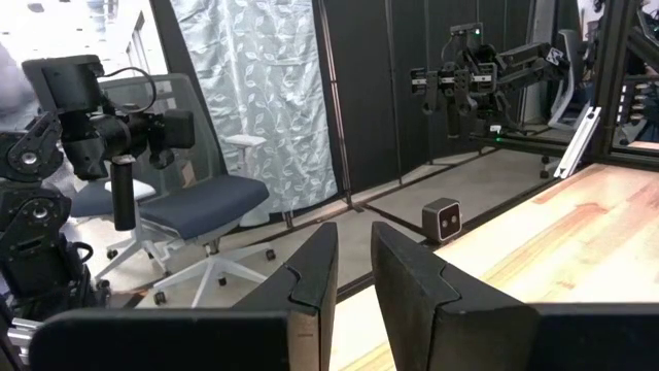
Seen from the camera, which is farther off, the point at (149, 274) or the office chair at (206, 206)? The point at (149, 274)
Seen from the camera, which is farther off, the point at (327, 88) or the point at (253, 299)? The point at (327, 88)
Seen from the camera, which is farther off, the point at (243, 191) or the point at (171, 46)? The point at (171, 46)
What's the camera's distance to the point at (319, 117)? ~237 centimeters
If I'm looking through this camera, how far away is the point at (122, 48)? ~246 centimeters
